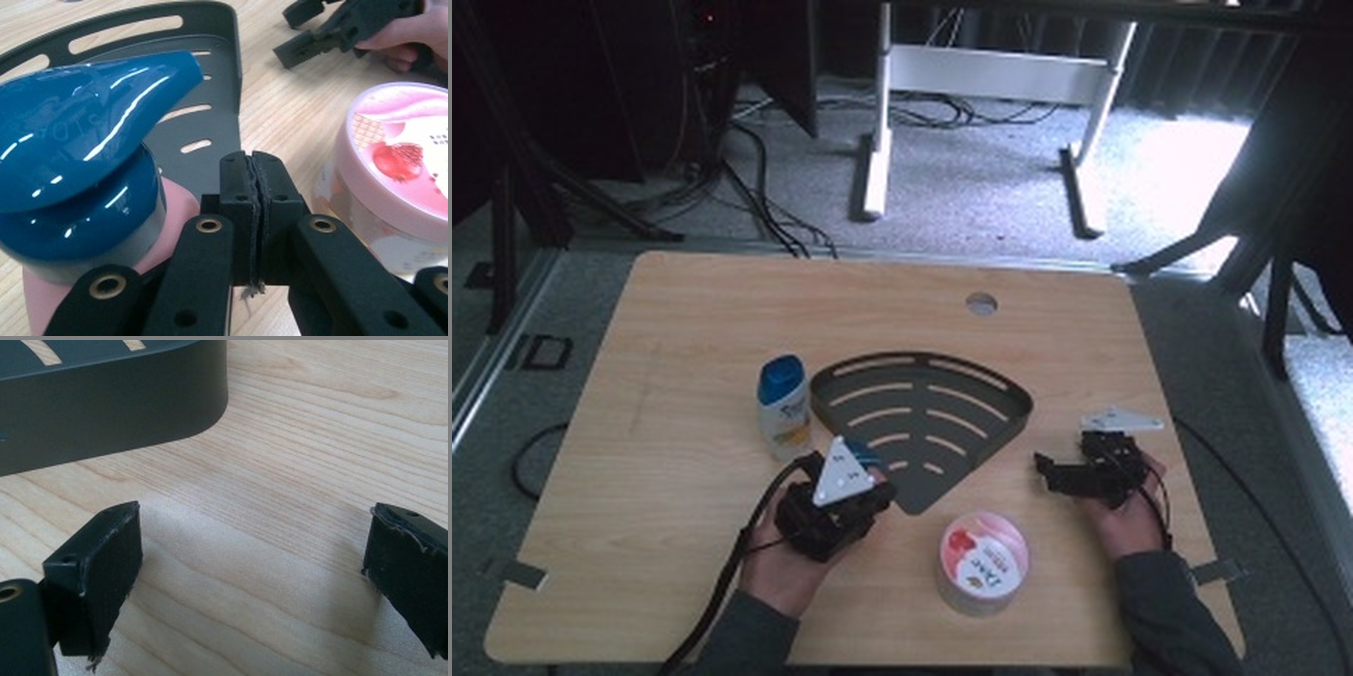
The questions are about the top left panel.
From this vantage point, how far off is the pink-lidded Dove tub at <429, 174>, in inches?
5.8 in
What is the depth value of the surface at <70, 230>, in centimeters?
8.1 cm
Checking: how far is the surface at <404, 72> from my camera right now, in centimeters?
30.8 cm
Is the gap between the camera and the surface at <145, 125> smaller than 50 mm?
no
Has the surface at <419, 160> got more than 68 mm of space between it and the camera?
yes
